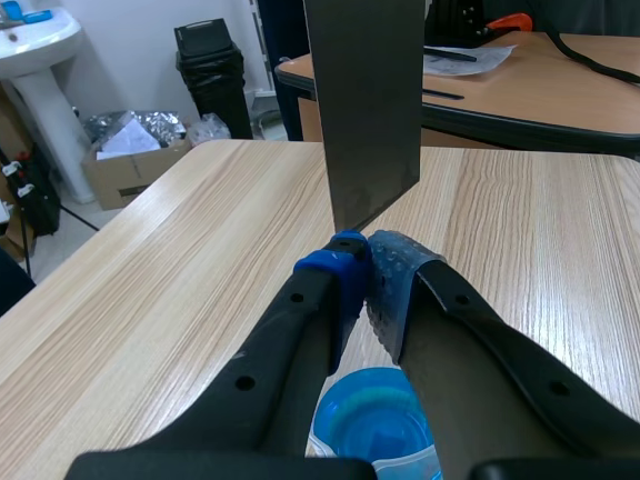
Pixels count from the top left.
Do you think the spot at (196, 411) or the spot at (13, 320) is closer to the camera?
spot at (196, 411)
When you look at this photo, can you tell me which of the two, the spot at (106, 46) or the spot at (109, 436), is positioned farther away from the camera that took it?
spot at (106, 46)
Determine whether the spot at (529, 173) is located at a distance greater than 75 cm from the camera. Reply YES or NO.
NO
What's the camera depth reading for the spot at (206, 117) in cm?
220.7
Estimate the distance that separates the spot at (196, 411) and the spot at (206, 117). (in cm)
230.4
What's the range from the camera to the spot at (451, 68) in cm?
76.4
